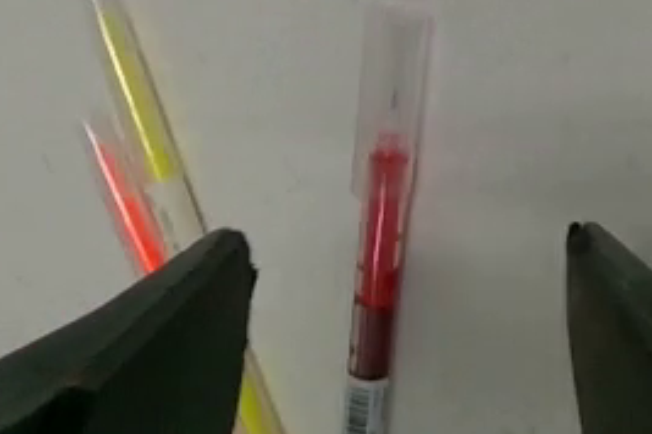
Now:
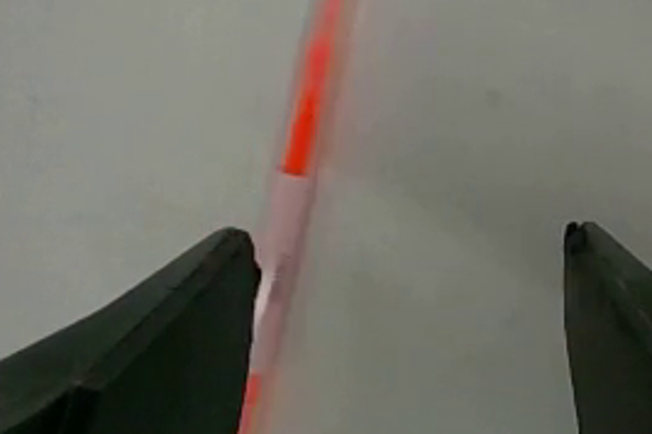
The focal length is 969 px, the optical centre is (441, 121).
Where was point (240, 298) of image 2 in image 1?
on the gripper
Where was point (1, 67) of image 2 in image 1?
out of view
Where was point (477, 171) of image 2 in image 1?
out of view
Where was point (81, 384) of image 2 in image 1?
on the gripper
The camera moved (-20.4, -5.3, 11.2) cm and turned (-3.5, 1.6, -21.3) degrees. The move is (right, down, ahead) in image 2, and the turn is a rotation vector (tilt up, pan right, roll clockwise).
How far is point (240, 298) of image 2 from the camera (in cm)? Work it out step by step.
In image 1: it moves with the camera, so can't triangulate
Estimated depth ≈ 14.1 cm
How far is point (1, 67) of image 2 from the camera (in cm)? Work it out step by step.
In image 1: out of view, so can't triangulate
Estimated depth ≈ 26.9 cm
